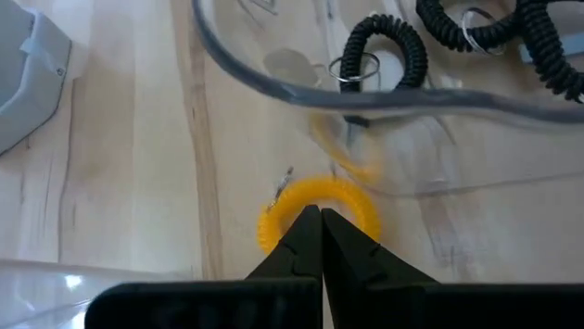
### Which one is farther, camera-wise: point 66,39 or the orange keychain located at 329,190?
point 66,39

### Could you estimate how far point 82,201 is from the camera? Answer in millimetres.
187 millimeters

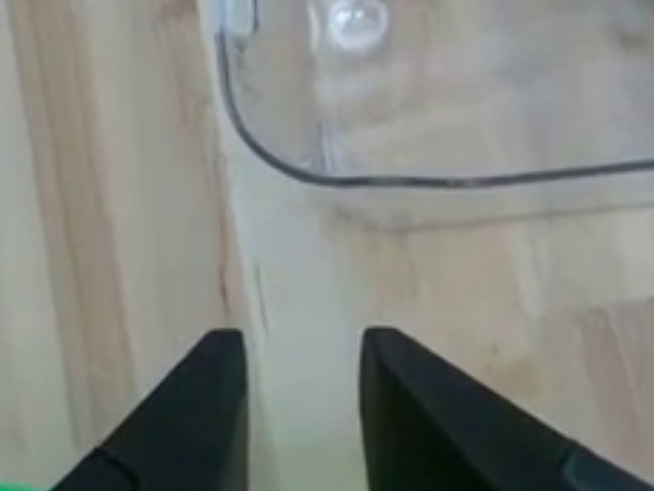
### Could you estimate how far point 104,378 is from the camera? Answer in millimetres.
324 millimeters

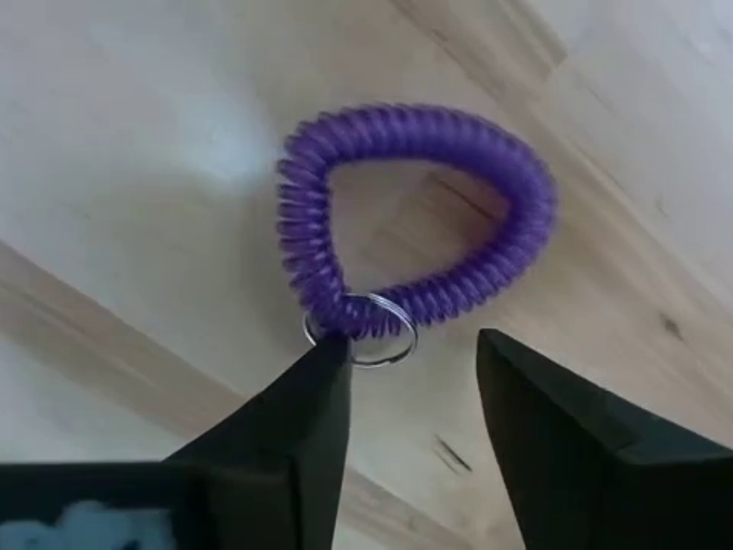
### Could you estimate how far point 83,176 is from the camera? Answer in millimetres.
97 millimeters

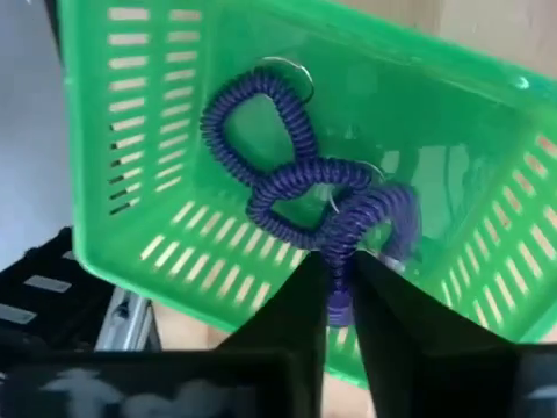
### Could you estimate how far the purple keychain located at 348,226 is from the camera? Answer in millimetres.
107 millimeters

